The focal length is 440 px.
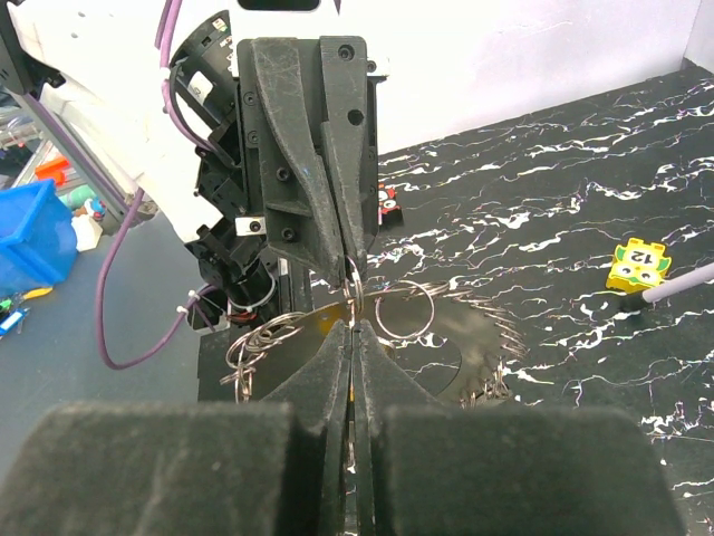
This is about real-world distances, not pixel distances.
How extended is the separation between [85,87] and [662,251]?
0.608 meters

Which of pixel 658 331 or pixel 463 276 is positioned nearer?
pixel 658 331

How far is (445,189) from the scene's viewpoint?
66.3cm

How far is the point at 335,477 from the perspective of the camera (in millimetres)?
52

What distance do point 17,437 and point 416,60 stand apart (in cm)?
77.2

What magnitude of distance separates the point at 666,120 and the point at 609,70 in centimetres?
16.9

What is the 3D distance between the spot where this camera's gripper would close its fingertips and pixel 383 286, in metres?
0.419

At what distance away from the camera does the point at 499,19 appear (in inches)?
26.61

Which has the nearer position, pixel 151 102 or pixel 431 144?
pixel 151 102

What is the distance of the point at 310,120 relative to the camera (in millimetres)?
205

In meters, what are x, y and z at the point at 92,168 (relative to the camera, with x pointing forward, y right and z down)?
(0.723, -0.443, -0.174)

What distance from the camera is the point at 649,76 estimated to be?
772 mm

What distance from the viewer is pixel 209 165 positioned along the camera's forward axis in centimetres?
34.4

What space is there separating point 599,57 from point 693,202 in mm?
347

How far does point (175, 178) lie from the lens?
449mm

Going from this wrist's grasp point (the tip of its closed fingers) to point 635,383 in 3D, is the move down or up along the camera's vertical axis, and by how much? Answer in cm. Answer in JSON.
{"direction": "down", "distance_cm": 8.8}

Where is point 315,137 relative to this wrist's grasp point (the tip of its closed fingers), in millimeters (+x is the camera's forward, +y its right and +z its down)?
(53, -18, -82)

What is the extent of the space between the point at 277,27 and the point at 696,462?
45.6 centimetres

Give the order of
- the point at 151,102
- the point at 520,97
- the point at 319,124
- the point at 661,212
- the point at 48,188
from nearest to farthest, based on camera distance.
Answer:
the point at 319,124
the point at 151,102
the point at 661,212
the point at 48,188
the point at 520,97

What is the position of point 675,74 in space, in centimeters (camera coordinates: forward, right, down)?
(72.7, 53.4, -33.3)

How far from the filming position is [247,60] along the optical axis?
205 millimetres

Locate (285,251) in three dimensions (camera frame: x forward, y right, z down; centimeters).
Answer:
(21.4, -3.5, -1.0)

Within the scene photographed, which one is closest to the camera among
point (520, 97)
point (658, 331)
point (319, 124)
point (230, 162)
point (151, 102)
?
point (319, 124)

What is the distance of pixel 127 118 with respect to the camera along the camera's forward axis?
0.396 meters

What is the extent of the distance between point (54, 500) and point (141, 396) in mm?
582

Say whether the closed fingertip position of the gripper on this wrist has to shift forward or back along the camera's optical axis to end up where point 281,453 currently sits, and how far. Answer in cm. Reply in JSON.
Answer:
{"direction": "back", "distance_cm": 11.7}

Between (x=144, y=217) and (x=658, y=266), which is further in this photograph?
(x=144, y=217)
